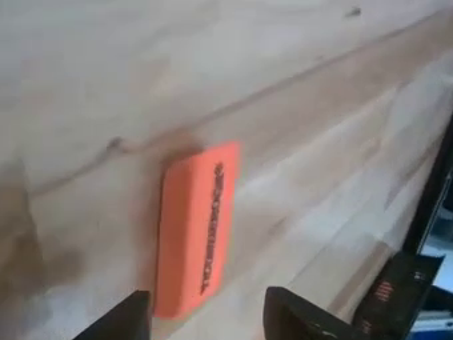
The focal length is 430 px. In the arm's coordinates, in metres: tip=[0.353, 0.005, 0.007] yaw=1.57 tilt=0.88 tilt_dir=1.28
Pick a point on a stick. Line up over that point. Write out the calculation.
Stick: pixel (197, 230)
Where the gripper would land: (167, 281)
Offset right in the image ~ 0.010 m
Offset up in the image ~ 0.013 m
Image right, in the arm's axes = (cos(yaw), sin(yaw)) = (cos(1.57), sin(1.57)) = (0.001, 1.000)
Image up, in the arm's axes = (-sin(yaw), cos(yaw)) = (-1.000, 0.001)
Move = offset right * image right + offset up * image up = 0.010 * (0.001, 1.000) + 0.013 * (-1.000, 0.001) = (-0.013, 0.010) m
Target = tip + move = (0.353, 0.005) + (-0.013, 0.010) = (0.340, 0.015) m
Length of the move = sqrt((-0.013)**2 + 0.010**2) = 0.016 m
Lined up to begin with (within 0.02 m)? 0.016 < 0.02, so yes
